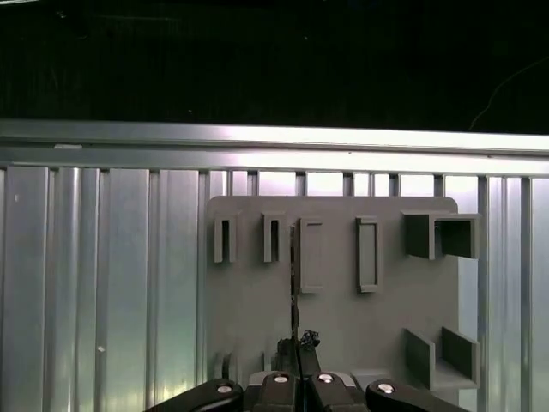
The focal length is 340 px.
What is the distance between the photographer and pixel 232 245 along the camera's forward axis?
0.248 meters

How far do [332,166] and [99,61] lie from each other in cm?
104.7

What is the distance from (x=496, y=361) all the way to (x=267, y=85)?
97.3cm

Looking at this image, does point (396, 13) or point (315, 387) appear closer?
point (315, 387)

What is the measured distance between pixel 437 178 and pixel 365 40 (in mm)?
990

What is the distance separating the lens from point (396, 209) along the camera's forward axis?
0.280 meters

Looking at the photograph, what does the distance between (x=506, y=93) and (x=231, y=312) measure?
4.276 ft

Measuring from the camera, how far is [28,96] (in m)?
1.031

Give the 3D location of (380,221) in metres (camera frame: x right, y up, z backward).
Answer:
(0.084, -0.009, -0.268)

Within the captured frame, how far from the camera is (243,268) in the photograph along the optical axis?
27.1cm

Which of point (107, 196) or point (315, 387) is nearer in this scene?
point (315, 387)

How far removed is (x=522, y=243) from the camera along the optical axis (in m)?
0.294

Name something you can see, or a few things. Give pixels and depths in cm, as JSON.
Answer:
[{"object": "grey fixture plate", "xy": [343, 330], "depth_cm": 27.5}]

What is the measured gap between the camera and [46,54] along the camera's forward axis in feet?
3.387

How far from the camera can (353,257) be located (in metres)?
0.276

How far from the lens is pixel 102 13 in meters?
1.041

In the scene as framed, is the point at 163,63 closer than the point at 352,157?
No

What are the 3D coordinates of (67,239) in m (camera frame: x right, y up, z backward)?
(-0.163, -0.023, -0.267)
